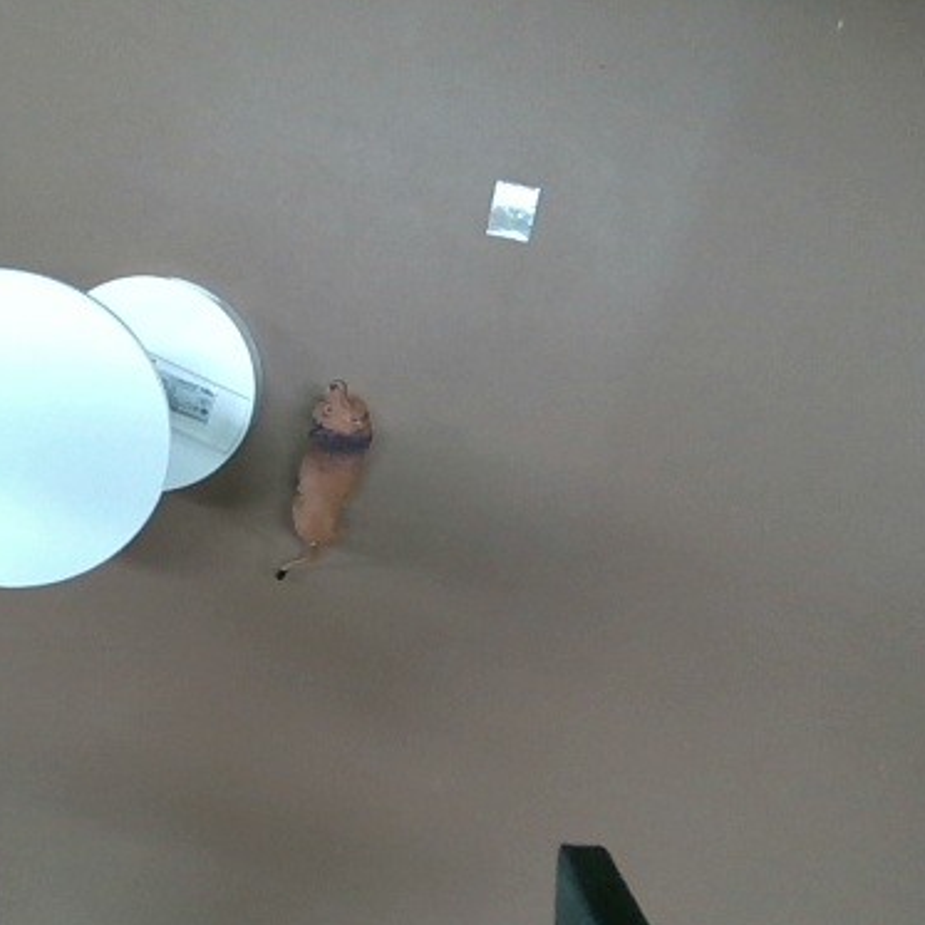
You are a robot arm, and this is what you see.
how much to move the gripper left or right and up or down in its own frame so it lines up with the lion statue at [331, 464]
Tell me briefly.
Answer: Move 0.6 cm right and 5.2 cm up.
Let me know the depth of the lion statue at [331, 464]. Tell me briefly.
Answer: It's roughly 51.1 cm from the lens.
